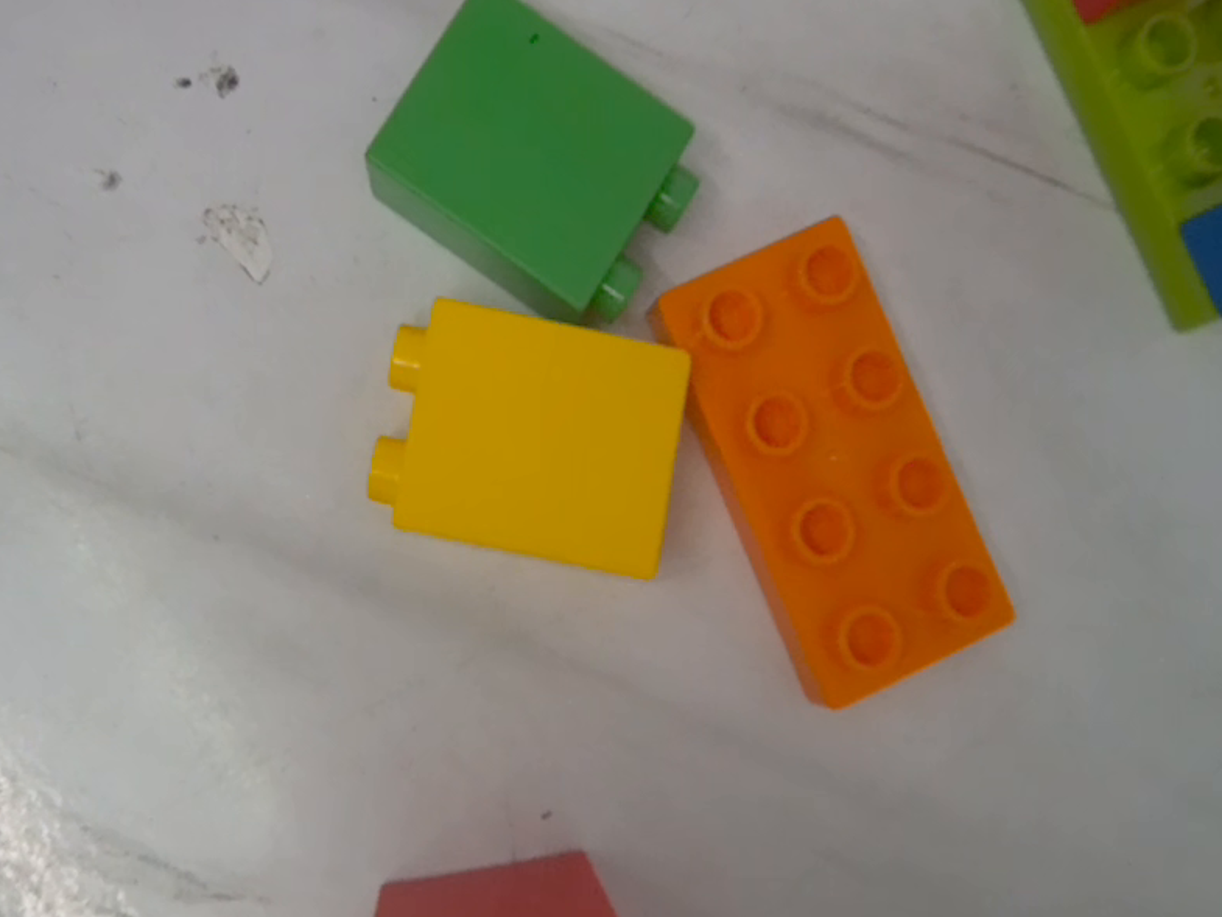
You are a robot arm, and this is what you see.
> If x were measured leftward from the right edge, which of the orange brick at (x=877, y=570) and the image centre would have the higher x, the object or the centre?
the centre
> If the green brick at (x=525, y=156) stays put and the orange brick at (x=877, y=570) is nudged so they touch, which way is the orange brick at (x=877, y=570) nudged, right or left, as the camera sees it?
left
